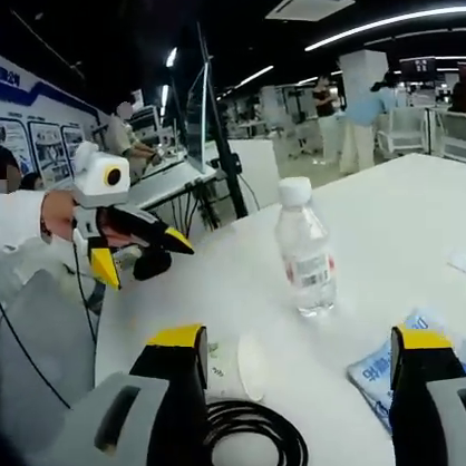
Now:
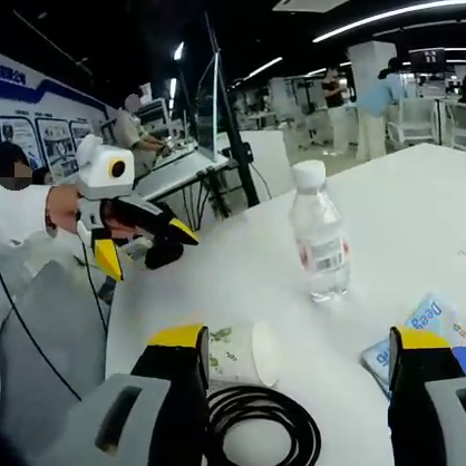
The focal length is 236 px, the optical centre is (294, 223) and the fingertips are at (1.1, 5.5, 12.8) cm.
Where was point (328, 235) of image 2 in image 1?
[313, 251]
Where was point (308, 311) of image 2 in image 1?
[294, 326]
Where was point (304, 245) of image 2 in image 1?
[290, 261]
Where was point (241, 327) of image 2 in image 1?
[227, 342]
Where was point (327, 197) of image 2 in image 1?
[312, 213]
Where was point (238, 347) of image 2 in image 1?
[225, 363]
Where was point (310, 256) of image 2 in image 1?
[295, 273]
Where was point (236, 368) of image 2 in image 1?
[223, 383]
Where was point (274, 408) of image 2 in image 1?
[261, 422]
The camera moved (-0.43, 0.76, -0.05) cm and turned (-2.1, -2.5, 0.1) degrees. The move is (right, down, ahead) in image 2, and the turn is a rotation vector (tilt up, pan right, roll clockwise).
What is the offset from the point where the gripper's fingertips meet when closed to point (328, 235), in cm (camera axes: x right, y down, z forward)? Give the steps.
Same point in image 1: (313, 251)
Lens distortion: small
With the camera's turn undone = (313, 251) rotated by (2.1, 2.5, -0.1) degrees = (323, 242)
Parallax in y = 242 − 235 = 7 px, too small to triangulate
Estimated depth ≈ 23.1 cm
Right of the camera = (x − centre x) × depth ÷ focal length = (328 − 294) × 23.1 ÷ 236 = 3.3 cm
Down from the camera = (y − centre y) × depth ÷ focal length = (235 − 223) × 23.1 ÷ 236 = 1.2 cm
From the fingertips = (right, down, depth) − fingertips = (3.3, 1.2, 23.1) − (1.1, 5.5, 12.8) = (2.2, -4.3, 10.3) cm
Would closing now pinch that exact spot? no
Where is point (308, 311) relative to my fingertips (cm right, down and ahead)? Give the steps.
Same point in image 1: (294, 326)
Lens distortion: small
With the camera's turn undone = (294, 326) rotated by (2.1, 2.5, -0.1) degrees = (304, 316)
Parallax in y = 316 − 311 = 5 px, too small to triangulate
Estimated depth ≈ 28.5 cm
Right of the camera ≈ 1.8 cm
Down from the camera ≈ 11.3 cm
From the fingertips = (right, down, depth) − fingertips = (1.8, 11.3, 28.5) − (1.1, 5.5, 12.8) = (0.7, 5.8, 15.7) cm
Would closing now pinch that exact spot? no
